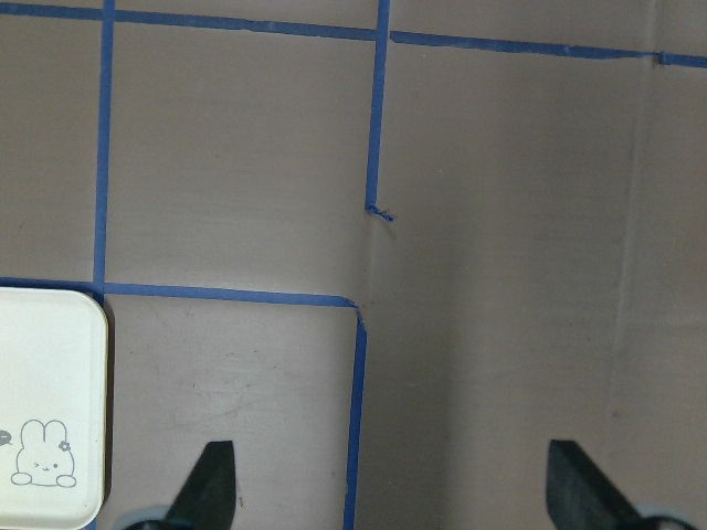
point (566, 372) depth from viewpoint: 48.2 cm
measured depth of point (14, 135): 45.3 cm
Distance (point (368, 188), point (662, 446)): 37.4 cm
